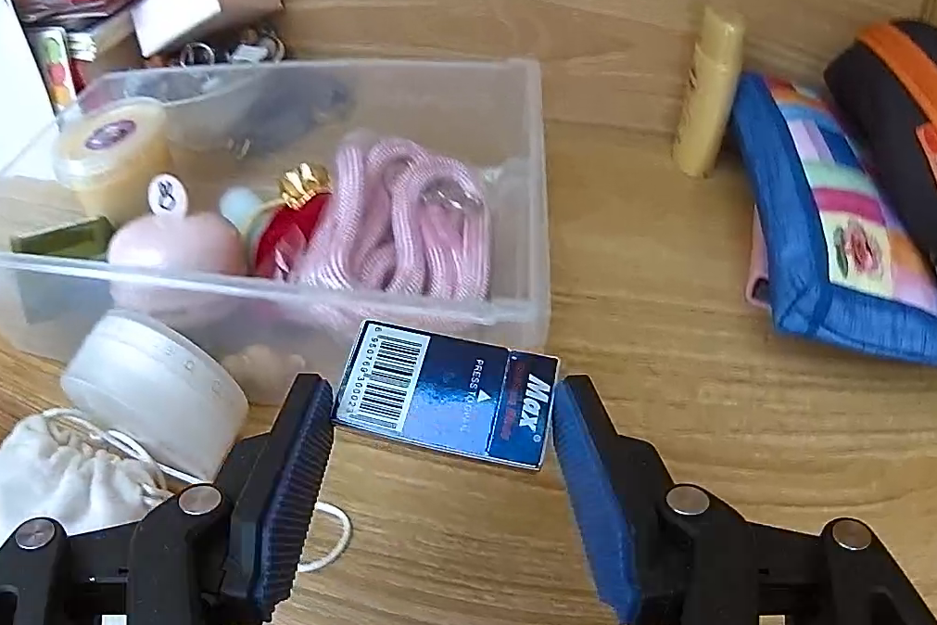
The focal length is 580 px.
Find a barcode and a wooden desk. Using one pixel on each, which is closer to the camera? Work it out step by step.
Barcode: pixel (385, 379), depth ~ 12.0 cm
Wooden desk: pixel (850, 445), depth ~ 18.7 cm
Comparison: 12.0 < 18.7
Closer to the camera: barcode
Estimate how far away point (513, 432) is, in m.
0.113
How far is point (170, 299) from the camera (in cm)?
16.8
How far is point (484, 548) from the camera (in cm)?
17.3
